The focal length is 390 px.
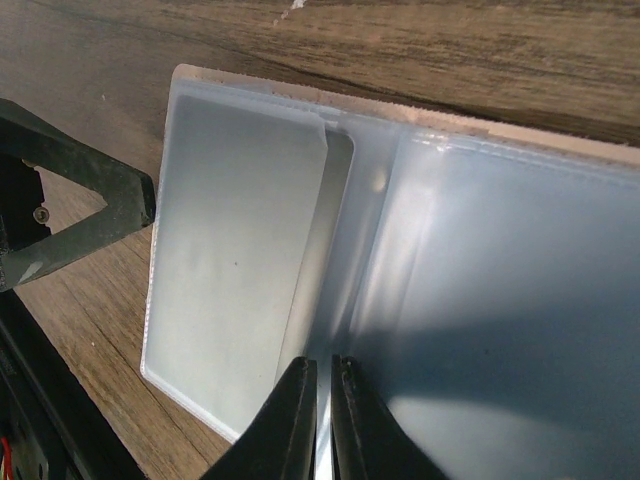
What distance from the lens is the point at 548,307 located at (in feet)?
0.218

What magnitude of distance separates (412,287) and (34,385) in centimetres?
28.9

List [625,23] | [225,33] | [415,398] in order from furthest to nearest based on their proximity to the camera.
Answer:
[225,33], [415,398], [625,23]

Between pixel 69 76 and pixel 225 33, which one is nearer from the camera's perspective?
pixel 225 33

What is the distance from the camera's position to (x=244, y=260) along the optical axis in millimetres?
102

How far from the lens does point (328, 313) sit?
92 mm

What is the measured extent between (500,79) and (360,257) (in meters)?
0.045

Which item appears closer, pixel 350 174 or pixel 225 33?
pixel 350 174

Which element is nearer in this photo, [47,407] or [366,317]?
[366,317]

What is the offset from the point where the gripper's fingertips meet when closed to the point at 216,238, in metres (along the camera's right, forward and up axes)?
(-0.029, 0.011, 0.035)

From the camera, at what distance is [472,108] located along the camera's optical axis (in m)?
0.076

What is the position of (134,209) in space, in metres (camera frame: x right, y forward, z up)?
(-0.053, 0.113, 0.009)

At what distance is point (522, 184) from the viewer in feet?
0.221

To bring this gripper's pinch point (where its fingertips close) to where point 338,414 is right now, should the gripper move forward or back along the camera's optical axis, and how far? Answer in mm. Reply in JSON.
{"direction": "back", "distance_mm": 24}

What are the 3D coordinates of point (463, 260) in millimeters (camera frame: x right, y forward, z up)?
(28, 74, -4)

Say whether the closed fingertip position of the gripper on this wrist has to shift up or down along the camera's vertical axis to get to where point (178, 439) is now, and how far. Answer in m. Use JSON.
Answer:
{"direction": "down", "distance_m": 0.045}

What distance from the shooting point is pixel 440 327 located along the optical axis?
0.078 m

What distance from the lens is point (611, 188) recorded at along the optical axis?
0.197ft

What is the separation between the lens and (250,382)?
10.4 cm

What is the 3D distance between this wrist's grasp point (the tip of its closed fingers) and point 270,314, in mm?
21

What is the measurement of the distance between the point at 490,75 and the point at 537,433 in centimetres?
6.6

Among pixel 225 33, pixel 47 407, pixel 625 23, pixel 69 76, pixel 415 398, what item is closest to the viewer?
pixel 625 23

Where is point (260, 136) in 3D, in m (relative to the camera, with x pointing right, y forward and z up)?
(-0.014, 0.095, 0.025)

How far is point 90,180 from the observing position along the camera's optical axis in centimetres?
11.4

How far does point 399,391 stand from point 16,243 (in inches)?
5.32

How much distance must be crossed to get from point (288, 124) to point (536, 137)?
2.04 inches

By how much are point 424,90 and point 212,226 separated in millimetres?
63
